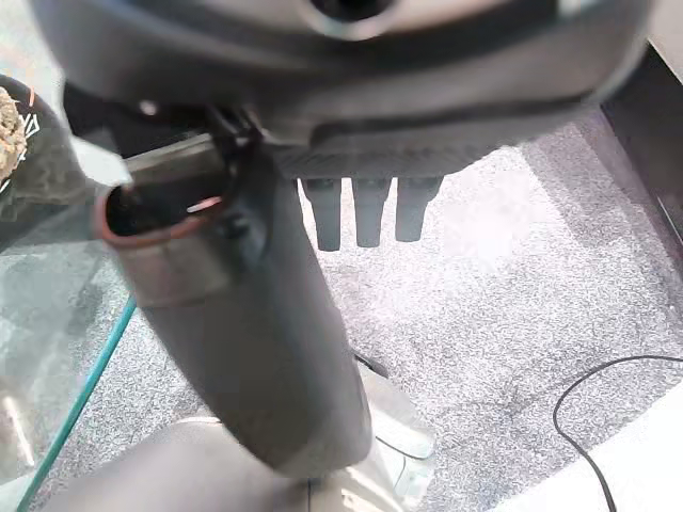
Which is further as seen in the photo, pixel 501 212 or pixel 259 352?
pixel 501 212

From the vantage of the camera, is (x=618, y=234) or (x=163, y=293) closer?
(x=163, y=293)

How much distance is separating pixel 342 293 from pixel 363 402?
50.7 cm

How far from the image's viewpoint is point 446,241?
0.608 metres

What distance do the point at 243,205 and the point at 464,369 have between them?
59.5cm

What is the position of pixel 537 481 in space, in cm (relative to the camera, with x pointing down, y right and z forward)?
(35.6, 33.0, 52.4)

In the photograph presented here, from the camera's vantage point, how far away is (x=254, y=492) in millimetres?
107

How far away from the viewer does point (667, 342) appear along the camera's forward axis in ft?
1.796

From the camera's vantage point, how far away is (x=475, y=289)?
1.927 feet

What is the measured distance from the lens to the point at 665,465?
1.688 ft

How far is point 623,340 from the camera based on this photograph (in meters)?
0.553

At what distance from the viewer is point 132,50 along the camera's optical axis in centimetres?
4.3

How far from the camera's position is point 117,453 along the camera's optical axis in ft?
1.874

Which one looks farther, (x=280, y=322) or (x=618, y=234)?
(x=618, y=234)

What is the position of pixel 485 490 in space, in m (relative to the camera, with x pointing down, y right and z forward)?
(0.371, 0.244, 0.527)

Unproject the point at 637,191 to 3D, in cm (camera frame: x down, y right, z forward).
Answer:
(-14.2, 57.3, 60.4)

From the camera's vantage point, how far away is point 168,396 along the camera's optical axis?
58.8 cm

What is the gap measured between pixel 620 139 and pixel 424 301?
509 millimetres

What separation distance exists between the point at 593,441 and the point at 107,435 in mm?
846

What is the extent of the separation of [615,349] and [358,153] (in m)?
0.705

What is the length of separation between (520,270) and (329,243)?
56.7 cm
